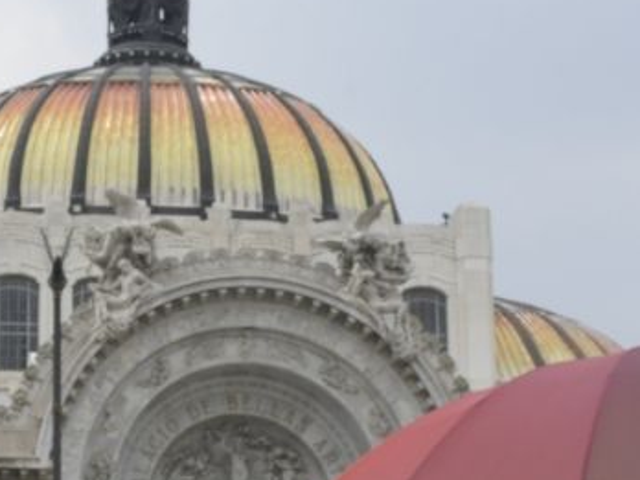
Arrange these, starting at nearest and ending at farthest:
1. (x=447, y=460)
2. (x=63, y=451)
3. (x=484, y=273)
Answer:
(x=447, y=460)
(x=63, y=451)
(x=484, y=273)

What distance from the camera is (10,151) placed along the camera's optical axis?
7180cm

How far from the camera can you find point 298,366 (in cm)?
6013

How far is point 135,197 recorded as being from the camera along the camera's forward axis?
68.7 m

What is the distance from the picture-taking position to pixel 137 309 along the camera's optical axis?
5826 cm

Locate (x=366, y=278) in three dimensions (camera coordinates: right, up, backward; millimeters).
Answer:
(1134, -939, -60065)

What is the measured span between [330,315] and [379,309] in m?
1.21

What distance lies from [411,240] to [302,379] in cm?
1061

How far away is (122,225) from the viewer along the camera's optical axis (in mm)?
58455

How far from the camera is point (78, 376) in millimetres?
57827

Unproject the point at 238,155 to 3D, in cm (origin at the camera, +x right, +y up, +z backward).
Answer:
(-239, 247, -7213)

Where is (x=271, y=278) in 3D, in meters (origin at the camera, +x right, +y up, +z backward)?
(-1.17, -0.93, -59.31)

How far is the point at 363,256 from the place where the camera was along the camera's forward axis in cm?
6014

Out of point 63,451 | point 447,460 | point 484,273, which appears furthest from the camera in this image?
point 484,273

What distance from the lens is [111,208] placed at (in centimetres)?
6864

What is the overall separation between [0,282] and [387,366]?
1257 cm

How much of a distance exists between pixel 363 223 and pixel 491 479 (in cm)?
5541

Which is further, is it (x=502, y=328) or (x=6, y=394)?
(x=502, y=328)

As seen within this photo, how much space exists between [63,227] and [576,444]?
58.7 metres

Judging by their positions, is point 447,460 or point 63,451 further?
point 63,451

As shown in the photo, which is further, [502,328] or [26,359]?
[502,328]

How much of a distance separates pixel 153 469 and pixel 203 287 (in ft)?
15.6

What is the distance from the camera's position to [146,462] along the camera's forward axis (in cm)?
5983
